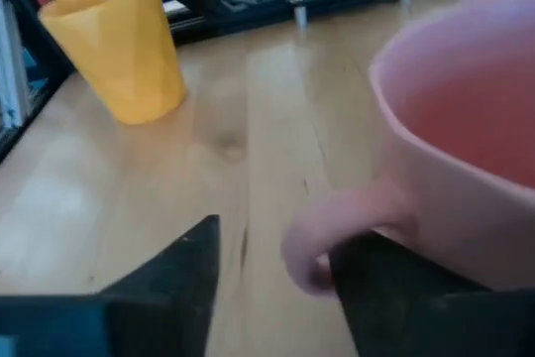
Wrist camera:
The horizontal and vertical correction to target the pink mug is 33 mm right and 29 mm up.
